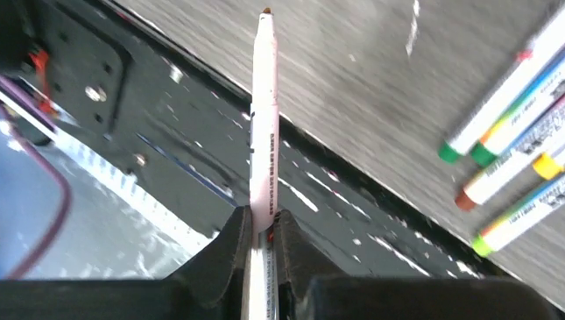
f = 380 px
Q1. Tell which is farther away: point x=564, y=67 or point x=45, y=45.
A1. Point x=45, y=45.

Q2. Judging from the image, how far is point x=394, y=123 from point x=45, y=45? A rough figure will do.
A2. Roughly 237 millimetres.

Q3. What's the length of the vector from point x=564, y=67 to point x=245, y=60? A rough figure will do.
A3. Roughly 143 millimetres.

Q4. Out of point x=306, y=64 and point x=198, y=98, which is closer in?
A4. Point x=306, y=64.

